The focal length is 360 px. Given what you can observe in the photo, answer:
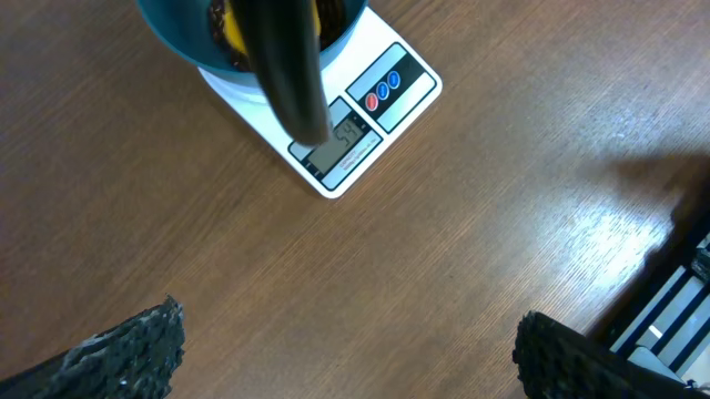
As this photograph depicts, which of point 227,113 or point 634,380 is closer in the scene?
point 634,380

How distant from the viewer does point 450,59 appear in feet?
1.146

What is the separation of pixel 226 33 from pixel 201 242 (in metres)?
0.183

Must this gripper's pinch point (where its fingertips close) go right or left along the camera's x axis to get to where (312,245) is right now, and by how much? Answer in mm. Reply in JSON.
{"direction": "left", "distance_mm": 39}

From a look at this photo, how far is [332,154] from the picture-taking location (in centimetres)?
31.9

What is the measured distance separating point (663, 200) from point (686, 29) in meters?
0.176

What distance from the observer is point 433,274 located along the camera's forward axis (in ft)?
1.073

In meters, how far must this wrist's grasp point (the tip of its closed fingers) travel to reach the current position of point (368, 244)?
0.234

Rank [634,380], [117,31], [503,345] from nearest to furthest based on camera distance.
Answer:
[634,380], [503,345], [117,31]

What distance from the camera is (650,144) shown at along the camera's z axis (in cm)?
34.5

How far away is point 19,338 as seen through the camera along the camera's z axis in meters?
0.314

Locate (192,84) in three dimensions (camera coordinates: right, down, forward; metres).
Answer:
(-0.156, -0.110, 0.342)

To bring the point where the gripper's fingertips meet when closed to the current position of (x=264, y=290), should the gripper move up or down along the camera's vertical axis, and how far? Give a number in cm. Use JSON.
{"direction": "down", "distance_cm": 4.7}

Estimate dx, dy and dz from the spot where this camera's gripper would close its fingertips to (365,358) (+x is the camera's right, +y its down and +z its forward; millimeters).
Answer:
(9, 106, 223)

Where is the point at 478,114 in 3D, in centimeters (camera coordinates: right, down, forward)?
(11.7, -8.2, 34.4)

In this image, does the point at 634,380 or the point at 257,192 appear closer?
the point at 634,380

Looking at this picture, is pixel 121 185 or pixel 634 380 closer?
pixel 634 380

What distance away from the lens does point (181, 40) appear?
26.9 cm

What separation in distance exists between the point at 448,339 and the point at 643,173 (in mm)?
246

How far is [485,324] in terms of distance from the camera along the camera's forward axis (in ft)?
1.061

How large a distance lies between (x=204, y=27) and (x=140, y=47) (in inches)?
3.63

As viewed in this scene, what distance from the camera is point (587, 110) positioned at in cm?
34.7

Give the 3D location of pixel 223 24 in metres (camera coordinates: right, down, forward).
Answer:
(-0.112, -0.149, 0.303)

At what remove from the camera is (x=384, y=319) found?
322 millimetres

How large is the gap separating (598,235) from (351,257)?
0.232 meters

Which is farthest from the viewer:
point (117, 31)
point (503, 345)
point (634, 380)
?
point (117, 31)

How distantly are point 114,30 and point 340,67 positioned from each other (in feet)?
0.741
